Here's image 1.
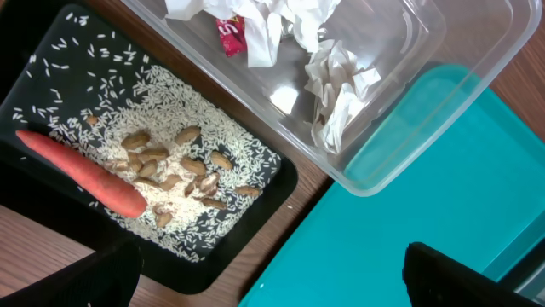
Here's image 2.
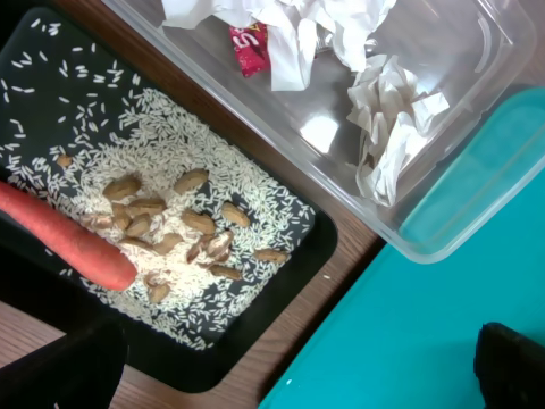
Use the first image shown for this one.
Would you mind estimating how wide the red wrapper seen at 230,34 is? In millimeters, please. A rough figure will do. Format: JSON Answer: {"result_mm": 20}
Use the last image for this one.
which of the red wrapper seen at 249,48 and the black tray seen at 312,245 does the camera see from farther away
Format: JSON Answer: {"result": "black tray"}
